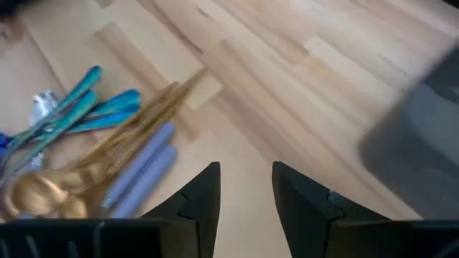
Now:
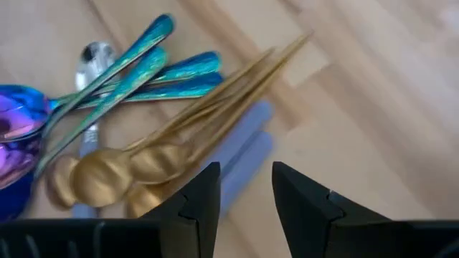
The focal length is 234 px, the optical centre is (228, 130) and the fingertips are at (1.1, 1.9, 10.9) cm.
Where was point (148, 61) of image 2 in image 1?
[83, 101]
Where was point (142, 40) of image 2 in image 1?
[79, 86]
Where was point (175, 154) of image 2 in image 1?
[99, 169]
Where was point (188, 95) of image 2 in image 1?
[114, 124]
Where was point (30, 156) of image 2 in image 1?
out of view
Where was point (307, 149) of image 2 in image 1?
[203, 156]
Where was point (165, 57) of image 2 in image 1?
[96, 97]
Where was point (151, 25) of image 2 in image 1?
[86, 75]
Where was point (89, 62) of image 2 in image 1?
[39, 107]
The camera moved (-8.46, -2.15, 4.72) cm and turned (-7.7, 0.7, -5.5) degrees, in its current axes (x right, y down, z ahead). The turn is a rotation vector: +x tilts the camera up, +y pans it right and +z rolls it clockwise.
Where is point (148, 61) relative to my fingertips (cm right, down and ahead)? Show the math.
In image 1: (83, 101)
Lens distortion: small
Without the rotation = (83, 101) rotated by (7.7, -0.7, 5.5) degrees = (80, 53)
Parallax in x = 80 - 148 = -68 px
Pixels from centre = 80 - 228 = -148 px
Depth = (focal length * move right - pixels from centre * move ahead) / parallax = (234 * (-8.46) - (-148) * 4.72) / (-68) = (-1979.64 - (-698.56)) / (-68) = -1281.08 / (-68) = 18.8 cm
Right of the camera = (x - centre x) * depth / focal length = (148 - 228) * 18.8 / 234 = -6.4 cm
Down from the camera = (y - centre y) * depth / focal length = (61 - 130) * 18.8 / 234 = -5.5 cm
From the fingertips = (right, down, depth) - fingertips = (-6.4, -5.5, 18.8) - (1.1, 1.9, 10.9) = (-7.5, -7.4, 7.9) cm
Between the fingers? no
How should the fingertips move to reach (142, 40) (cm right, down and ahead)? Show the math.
In image 1: (79, 86)
Lens distortion: small
Without the rotation = (79, 86) rotated by (7.7, -0.7, 5.5) degrees = (76, 37)
Parallax in x = 76 - 142 = -66 px
Pixels from centre = 76 - 228 = -152 px
Depth = (focal length * move right - pixels from centre * move ahead) / parallax = (234 * (-8.46) - (-152) * 4.72) / (-66) = (-1979.64 - (-717.44)) / (-66) = -1262.2 / (-66) = 19.1 cm
Right of the camera = (x - centre x) * depth / focal length = (142 - 228) * 19.1 / 234 = -7.0 cm
Down from the camera = (y - centre y) * depth / focal length = (40 - 130) * 19.1 / 234 = -7.3 cm
From the fingertips = (right, down, depth) - fingertips = (-7.0, -7.3, 19.1) - (1.1, 1.9, 10.9) = (-8.1, -9.2, 8.2) cm
Between the fingers? no
